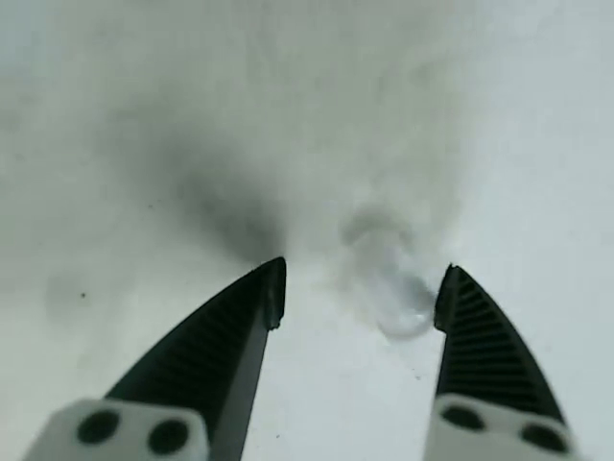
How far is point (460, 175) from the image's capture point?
0.15 m

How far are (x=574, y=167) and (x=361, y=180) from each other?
8.4cm

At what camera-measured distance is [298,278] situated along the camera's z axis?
15.4 cm

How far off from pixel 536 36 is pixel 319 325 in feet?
0.40

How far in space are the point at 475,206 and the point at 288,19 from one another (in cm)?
9.1

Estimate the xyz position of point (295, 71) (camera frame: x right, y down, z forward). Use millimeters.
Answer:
(-6, -46, 125)

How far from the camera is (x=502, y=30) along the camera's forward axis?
0.13 m

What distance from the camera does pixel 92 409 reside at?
77mm

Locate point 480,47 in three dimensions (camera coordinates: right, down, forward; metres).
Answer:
(0.051, -0.057, 0.135)

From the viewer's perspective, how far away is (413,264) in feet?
0.54

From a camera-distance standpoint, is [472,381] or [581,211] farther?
[581,211]

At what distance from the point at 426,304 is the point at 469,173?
0.06 metres

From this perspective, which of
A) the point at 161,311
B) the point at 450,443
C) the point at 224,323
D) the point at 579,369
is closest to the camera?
the point at 450,443

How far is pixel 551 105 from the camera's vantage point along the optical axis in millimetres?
149

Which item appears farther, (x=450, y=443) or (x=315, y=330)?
(x=315, y=330)

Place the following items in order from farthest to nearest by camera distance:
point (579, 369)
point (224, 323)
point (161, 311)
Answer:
point (579, 369)
point (161, 311)
point (224, 323)

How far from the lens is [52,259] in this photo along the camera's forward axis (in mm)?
131

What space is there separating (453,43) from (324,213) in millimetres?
66

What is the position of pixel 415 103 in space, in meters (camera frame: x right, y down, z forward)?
(0.032, -0.040, 0.137)

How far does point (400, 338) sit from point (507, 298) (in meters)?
0.05

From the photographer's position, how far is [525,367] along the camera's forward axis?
90 mm

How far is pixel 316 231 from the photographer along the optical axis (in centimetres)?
14.8

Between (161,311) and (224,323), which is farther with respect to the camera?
(161,311)
